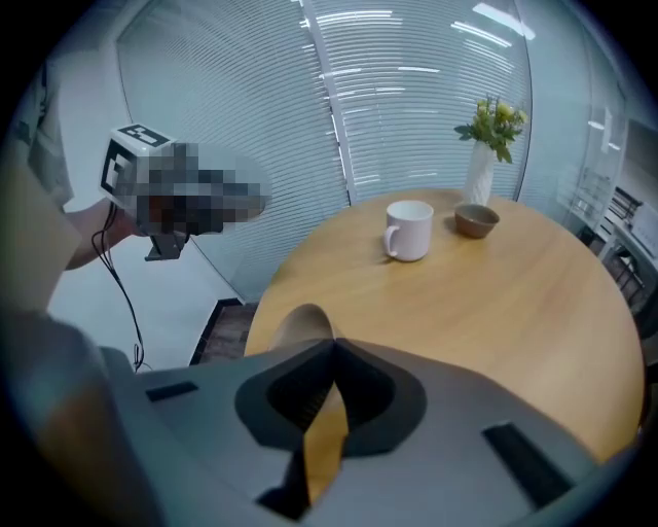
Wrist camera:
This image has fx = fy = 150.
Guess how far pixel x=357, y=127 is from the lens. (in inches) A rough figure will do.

about 20 in

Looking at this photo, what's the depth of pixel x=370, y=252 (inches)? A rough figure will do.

about 13 in

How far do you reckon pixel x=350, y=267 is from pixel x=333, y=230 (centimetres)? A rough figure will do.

about 17 cm

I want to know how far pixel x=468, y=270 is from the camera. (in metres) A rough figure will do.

about 0.24 m

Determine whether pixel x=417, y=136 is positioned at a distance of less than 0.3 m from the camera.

no

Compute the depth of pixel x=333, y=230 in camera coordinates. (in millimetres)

about 450 mm

